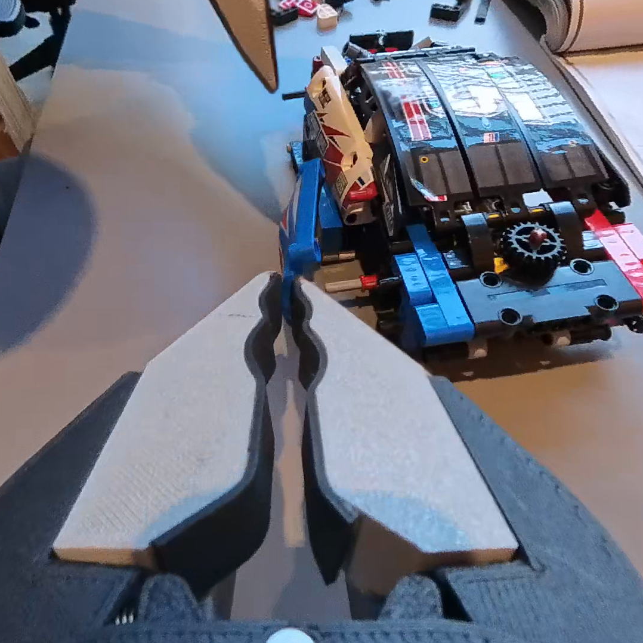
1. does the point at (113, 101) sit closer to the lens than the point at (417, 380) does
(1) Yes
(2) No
(2) No
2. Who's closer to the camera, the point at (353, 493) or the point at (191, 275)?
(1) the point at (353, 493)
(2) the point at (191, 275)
(1) the point at (353, 493)
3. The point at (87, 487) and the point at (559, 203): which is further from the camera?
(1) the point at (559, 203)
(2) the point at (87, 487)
(1) the point at (559, 203)
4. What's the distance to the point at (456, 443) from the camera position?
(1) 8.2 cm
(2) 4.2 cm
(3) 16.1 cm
(1) 8.2 cm
